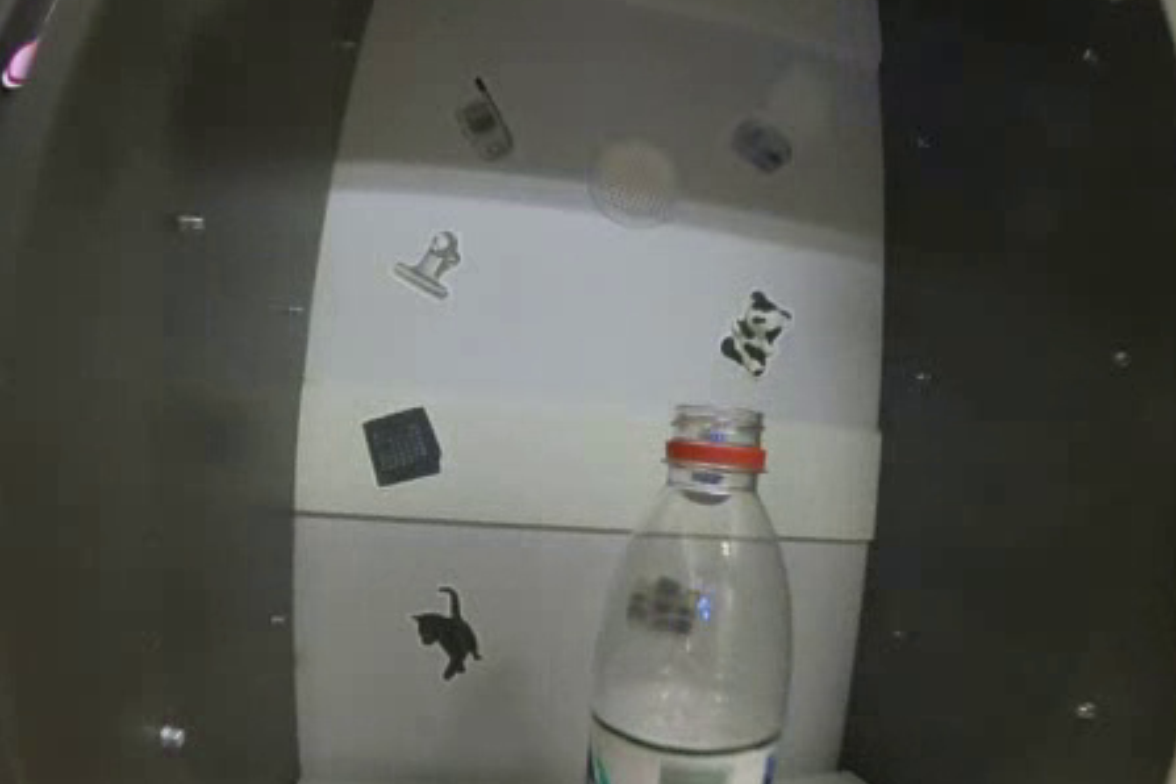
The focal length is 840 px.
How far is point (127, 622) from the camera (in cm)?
19.7
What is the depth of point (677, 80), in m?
0.467
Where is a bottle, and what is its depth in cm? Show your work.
Pixel: (690, 664)
Opposite edges: (593, 708), (782, 727)
Apparent span = sqrt((782 - 593)**2 + (727 - 708)**2) = 190 px
Physical span ~ 5.3 cm
Depth = focal length * physical span / apparent span = 840 * 5.3 / 190 = 23.4 cm
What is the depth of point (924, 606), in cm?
44.3
